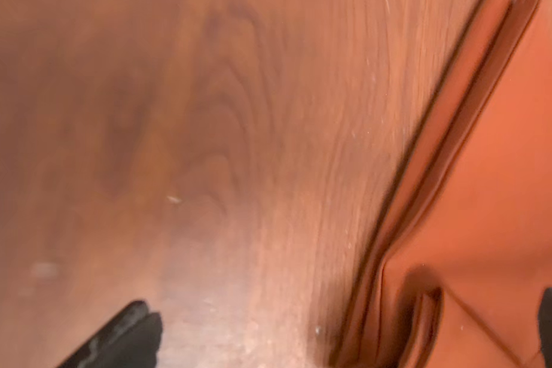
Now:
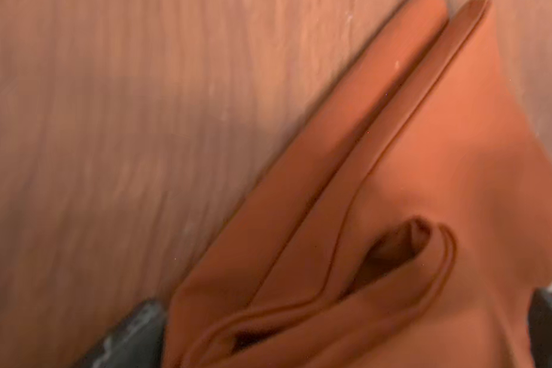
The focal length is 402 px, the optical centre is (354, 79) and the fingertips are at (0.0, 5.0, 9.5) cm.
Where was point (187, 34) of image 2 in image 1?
[358, 31]
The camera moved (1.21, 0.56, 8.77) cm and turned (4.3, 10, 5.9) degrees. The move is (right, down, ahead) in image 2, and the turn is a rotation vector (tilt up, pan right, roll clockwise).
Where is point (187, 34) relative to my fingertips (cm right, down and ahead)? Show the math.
Same point in image 1: (358, 31)
Lens distortion: small
Without the rotation = (358, 31) rotated by (-4.3, -10, -5.9) degrees = (284, 64)
Disparity in x = 284 - 187 = 97 px
Pixels from centre = 284 - 354 = -70 px
Depth = (focal length * move right - pixels from centre * move ahead) / disparity = (402 * 1.21 - (-70) * 8.77) / 97 = (486.42 - (-613.9)) / 97 = 1100.32 / 97 = 11.3 cm
Right of the camera = (x - centre x) * depth / focal length = (187 - 354) * 11.3 / 402 = -4.7 cm
Down from the camera = (y - centre y) * depth / focal length = (34 - 79) * 11.3 / 402 = -1.3 cm
Offset = (right, down, depth) - fingertips = (-4.7, -1.3, 11.3) - (0.0, 5.0, 9.5) = (-4.7, -6.3, 1.8) cm
Between the fingers? no
